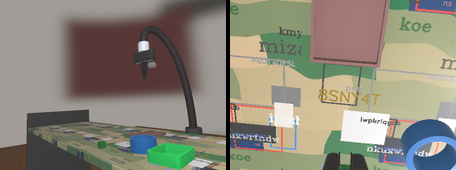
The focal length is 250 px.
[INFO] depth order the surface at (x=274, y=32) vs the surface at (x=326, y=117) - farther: The surface at (x=326, y=117).
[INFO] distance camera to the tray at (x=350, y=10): 37.1 cm.
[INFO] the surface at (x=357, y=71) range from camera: 41.9 cm.
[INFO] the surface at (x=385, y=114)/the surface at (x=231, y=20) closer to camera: The surface at (x=231, y=20).
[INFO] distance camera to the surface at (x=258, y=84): 43.5 cm.
